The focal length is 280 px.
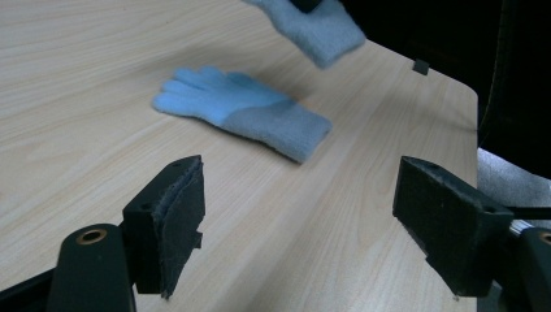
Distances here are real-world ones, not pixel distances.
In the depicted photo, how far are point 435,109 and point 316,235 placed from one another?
242mm

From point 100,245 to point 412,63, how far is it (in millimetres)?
448

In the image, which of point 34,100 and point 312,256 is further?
point 34,100

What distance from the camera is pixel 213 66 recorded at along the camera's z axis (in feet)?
0.849

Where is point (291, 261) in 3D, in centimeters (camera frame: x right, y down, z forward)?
(0.8, 5.6, 15.0)

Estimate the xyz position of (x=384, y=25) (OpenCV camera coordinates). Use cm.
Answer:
(47.7, -57.7, 123.6)

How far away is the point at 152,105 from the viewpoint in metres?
0.209

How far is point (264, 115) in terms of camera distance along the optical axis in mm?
209

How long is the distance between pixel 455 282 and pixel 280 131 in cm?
14.1

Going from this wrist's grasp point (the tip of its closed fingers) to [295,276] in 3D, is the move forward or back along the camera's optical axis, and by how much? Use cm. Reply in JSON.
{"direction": "forward", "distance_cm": 3.1}

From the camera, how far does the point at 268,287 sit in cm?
13.7

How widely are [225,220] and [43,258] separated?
0.271 ft

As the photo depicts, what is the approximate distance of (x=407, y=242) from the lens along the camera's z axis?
17.6 centimetres

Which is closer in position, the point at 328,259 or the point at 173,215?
the point at 173,215

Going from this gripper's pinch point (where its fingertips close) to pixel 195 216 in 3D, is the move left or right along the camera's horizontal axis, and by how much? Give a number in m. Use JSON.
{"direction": "left", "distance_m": 0.035}

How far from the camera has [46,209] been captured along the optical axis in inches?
5.45

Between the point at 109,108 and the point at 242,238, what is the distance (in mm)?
134

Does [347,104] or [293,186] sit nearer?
[293,186]

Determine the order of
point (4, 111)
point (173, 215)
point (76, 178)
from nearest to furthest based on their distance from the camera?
point (173, 215) → point (76, 178) → point (4, 111)

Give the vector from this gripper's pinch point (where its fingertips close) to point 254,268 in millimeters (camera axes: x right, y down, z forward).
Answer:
(-21, 49, 29)

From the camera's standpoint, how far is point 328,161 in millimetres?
213

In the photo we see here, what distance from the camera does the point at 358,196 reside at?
19.4 centimetres

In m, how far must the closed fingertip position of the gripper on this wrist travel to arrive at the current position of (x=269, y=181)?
0.074

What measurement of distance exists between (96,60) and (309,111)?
0.597ft

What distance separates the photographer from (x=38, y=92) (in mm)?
192

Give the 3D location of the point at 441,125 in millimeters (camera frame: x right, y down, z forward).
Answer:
(174, -32, 295)

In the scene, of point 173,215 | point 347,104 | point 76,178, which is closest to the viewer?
point 173,215
